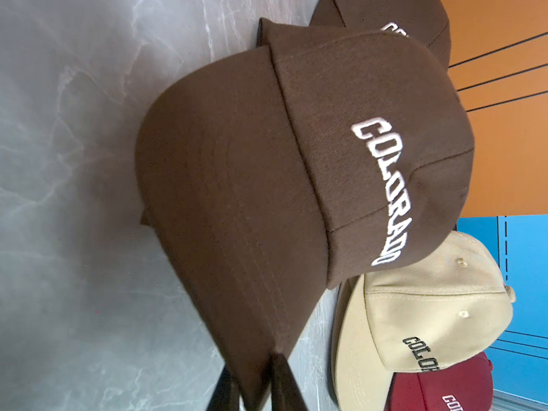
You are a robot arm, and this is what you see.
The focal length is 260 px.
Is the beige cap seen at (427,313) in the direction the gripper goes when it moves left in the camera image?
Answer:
No.
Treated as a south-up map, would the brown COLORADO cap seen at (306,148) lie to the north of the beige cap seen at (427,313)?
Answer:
No.
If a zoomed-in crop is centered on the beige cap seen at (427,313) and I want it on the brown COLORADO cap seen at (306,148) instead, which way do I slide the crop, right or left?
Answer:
Left.
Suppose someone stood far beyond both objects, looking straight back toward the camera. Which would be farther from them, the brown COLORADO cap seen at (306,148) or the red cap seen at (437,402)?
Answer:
The brown COLORADO cap.
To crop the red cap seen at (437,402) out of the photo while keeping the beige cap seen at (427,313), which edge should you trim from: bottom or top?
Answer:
Bottom.
